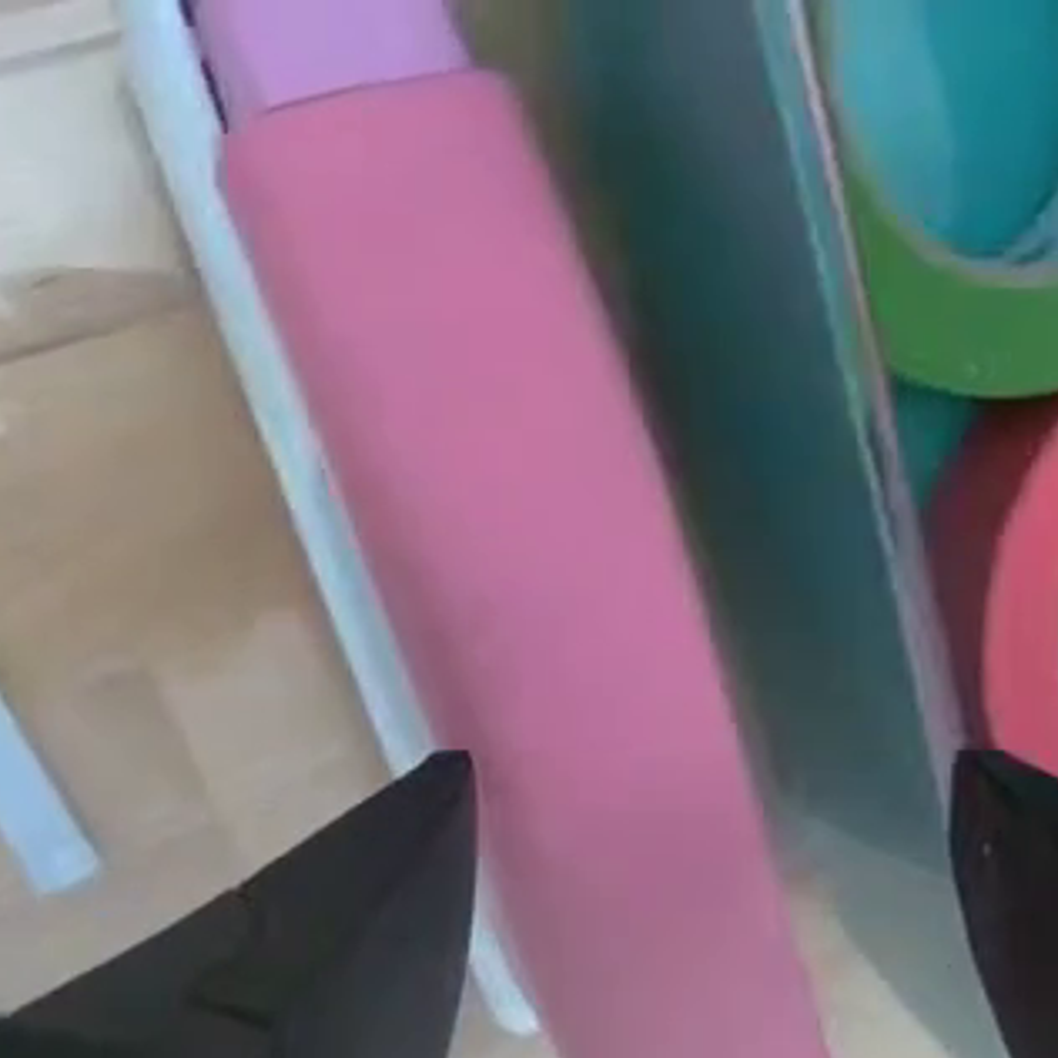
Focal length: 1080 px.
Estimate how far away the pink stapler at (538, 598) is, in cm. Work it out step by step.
True size ≈ 3.2 cm
Endpoints: (403, 647), (683, 546)
Size in pixels = sqrt((683 - 403)^2 + (647 - 546)^2) = 298 px
Depth = focal length * true size / size in pixels = 1080 * 3.2 / 298 = 11.6 cm
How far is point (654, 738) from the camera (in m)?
0.119
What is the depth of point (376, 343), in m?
0.105
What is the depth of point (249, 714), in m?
0.171
